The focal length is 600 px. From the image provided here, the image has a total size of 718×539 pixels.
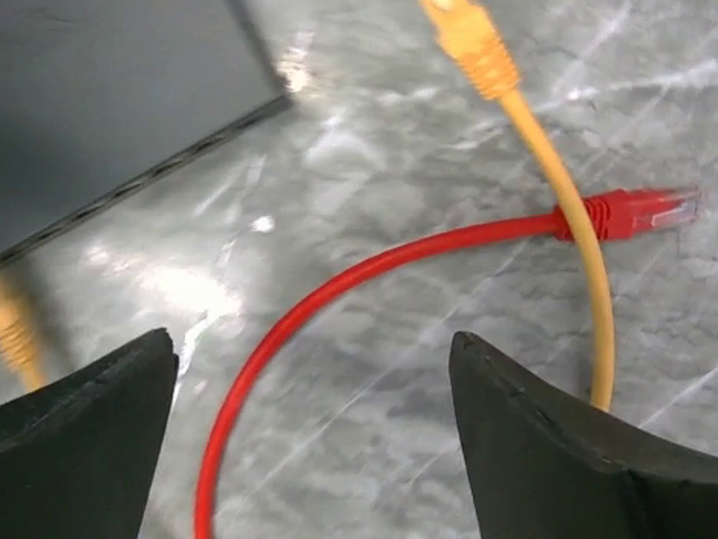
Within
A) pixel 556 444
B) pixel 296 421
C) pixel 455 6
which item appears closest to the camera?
pixel 556 444

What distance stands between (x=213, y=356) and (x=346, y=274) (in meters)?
0.06

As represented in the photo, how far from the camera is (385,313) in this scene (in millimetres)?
202

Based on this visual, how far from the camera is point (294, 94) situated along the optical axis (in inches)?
7.47

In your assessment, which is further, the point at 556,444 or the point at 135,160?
the point at 135,160

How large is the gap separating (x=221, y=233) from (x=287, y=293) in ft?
0.10

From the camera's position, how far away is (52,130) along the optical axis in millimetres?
169

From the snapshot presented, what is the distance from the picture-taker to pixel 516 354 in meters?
0.20

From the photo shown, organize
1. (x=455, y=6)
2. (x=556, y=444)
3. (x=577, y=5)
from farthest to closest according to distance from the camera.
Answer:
(x=577, y=5), (x=455, y=6), (x=556, y=444)

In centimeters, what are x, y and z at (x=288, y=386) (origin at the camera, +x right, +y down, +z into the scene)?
(-2.4, 4.0, 20.7)

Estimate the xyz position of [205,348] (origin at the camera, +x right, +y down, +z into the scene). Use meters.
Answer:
(-0.053, 0.027, 0.206)

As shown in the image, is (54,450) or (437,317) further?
(437,317)

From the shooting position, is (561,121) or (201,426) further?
(201,426)

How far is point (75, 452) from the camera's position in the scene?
0.307 ft

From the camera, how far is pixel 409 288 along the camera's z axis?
20.0cm

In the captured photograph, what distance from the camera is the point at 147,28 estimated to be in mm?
163

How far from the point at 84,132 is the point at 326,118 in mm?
72

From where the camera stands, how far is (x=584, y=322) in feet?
0.66

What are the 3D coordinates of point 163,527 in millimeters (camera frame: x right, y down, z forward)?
(-73, 96, 219)

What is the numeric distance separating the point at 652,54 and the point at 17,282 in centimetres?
22.0

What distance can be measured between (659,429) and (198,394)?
158 mm

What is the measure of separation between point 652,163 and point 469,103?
0.06 metres

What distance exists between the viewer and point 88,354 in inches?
8.16
